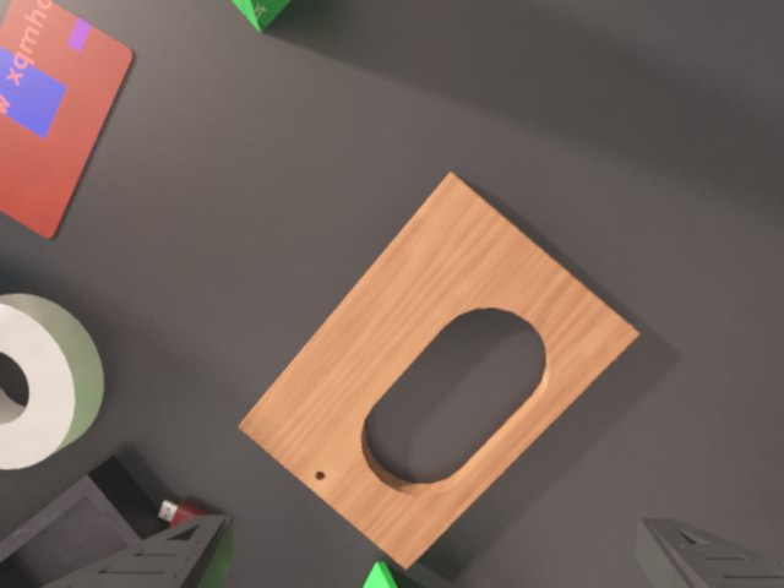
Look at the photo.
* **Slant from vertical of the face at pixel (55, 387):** 90°
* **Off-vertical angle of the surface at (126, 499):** 0°
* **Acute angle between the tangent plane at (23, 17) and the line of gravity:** 90°
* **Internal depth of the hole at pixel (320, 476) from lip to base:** 6mm
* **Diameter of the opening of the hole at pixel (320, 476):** 4mm
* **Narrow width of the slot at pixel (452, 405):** 45mm
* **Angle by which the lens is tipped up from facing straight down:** 12°
